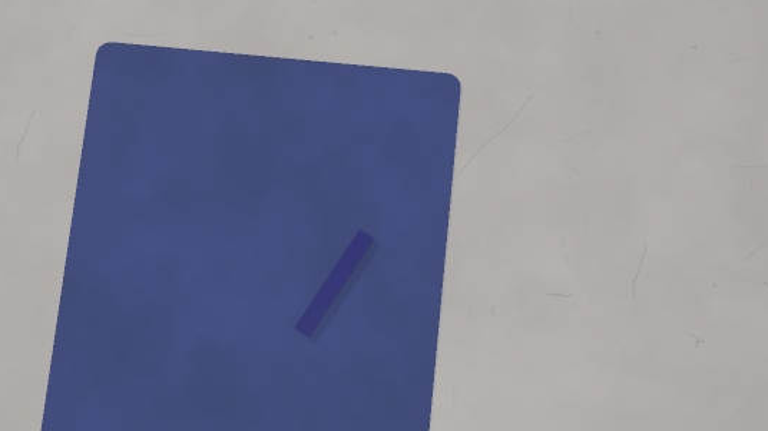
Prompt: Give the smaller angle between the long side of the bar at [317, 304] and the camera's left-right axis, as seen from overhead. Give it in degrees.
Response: 57

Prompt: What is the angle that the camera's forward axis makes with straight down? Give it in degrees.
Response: 7

